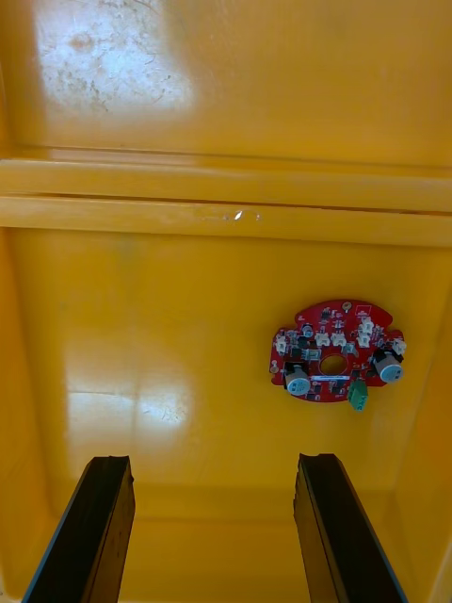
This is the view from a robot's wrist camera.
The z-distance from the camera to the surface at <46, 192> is 17.0 cm.
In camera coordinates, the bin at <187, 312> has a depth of 25.9 cm.
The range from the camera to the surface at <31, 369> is 27.6 cm.
